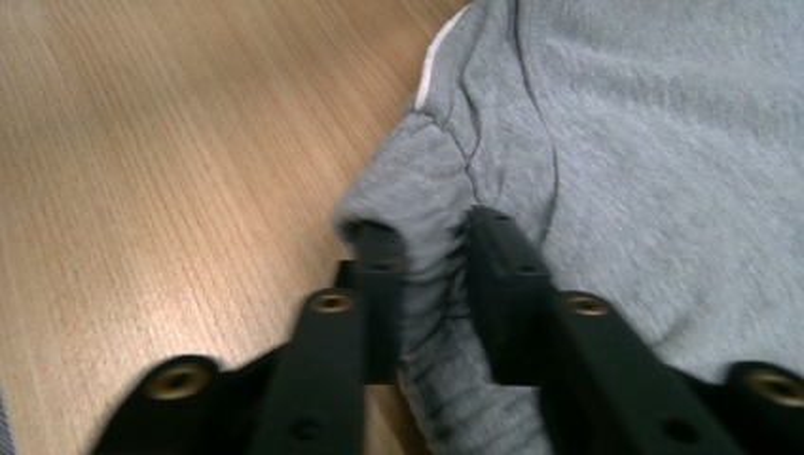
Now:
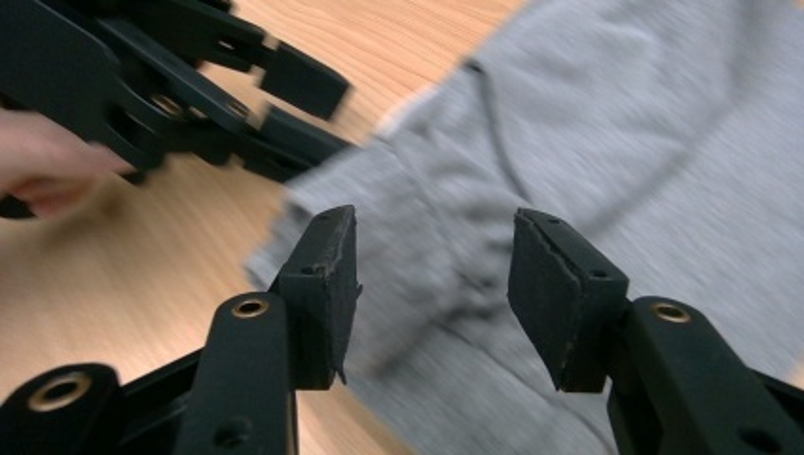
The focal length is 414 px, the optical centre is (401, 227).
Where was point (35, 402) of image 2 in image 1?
on the gripper
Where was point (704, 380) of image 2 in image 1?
on the gripper
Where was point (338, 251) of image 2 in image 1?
on the gripper
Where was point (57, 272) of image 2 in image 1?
[163, 190]
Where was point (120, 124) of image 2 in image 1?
moved
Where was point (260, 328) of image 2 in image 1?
on the gripper
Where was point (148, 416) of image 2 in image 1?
on the gripper
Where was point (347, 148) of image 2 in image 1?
moved
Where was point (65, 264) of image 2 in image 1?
[175, 180]
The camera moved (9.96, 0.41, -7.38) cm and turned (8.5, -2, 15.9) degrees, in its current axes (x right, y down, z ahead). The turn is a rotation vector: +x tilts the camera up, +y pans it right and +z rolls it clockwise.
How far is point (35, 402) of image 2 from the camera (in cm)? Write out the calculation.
In image 1: it moves with the camera, so can't triangulate
Depth ≈ 5.3 cm
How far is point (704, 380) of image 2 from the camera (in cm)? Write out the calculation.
In image 1: it moves with the camera, so can't triangulate
Depth ≈ 5.4 cm
